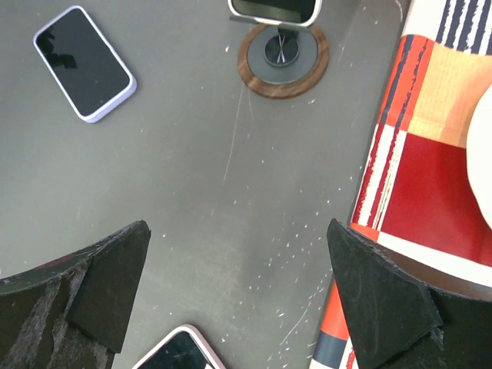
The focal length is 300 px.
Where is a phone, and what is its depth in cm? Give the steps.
Position in the image: (94, 80)
Edges: (57, 82), (110, 45)
Apparent size = sqrt((110 - 57)^2 + (82 - 45)^2) = 65 px
Real size ≈ 7.6 cm
Depth = focal length * real size / apparent size = 300 * 7.6 / 65 = 35.1 cm
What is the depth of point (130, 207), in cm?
31.1
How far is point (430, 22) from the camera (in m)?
0.278
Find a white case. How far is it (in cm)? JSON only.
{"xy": [128, 90], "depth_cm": 33.1}
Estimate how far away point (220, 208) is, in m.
0.293
